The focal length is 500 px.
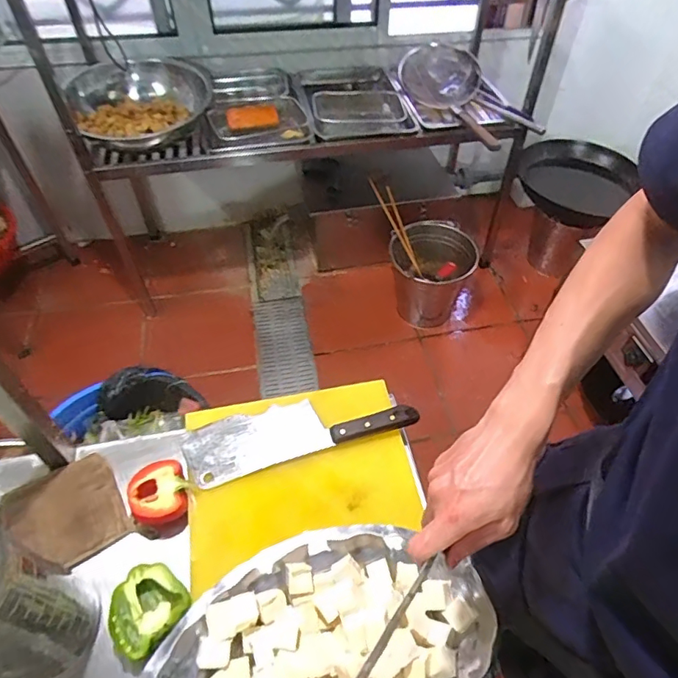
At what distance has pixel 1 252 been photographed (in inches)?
68.43

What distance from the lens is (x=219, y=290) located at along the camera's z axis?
2002mm

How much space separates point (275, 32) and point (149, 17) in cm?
40.7

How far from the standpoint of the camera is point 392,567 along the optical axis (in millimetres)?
596

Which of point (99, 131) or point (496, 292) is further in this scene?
point (496, 292)

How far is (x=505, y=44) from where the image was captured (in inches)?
73.01

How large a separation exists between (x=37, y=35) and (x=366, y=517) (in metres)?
1.714

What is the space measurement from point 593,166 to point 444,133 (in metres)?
0.757

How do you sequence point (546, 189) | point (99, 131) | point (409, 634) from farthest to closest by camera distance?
point (546, 189) → point (99, 131) → point (409, 634)

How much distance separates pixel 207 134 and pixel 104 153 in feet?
1.069

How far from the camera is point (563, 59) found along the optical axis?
5.913 ft

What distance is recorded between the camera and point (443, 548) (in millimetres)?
399

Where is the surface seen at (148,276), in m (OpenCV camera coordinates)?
(-0.789, -0.260, 2.097)

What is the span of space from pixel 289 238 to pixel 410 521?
1.752 meters

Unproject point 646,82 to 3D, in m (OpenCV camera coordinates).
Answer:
(1.168, -0.975, 1.820)

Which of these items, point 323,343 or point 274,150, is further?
point 323,343

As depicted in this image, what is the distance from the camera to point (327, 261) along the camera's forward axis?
2.060 meters

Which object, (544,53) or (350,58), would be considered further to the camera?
(350,58)

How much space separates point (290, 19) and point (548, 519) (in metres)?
1.843

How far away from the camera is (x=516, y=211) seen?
2111 millimetres

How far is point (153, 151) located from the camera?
1.467 metres

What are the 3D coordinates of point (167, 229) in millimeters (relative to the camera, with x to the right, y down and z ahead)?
(-706, -452, 2077)

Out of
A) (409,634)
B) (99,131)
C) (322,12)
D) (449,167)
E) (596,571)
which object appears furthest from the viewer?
(449,167)
